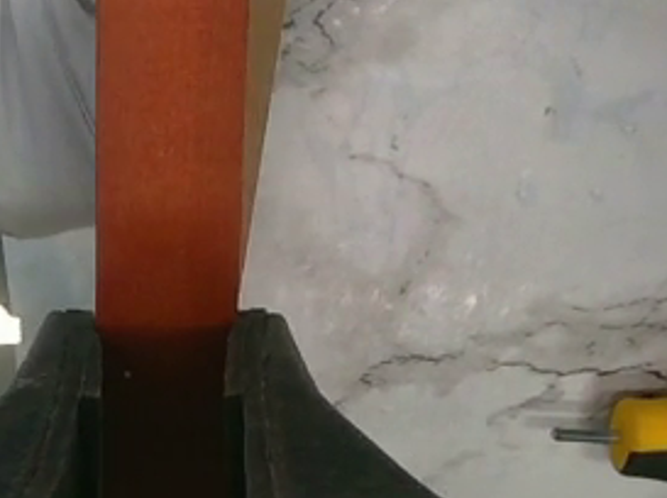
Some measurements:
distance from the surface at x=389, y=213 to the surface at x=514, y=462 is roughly 58 millimetres
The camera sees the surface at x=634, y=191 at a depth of 188 millimetres.
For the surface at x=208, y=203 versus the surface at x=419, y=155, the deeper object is the surface at x=419, y=155.
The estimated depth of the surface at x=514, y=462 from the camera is 198 millimetres.
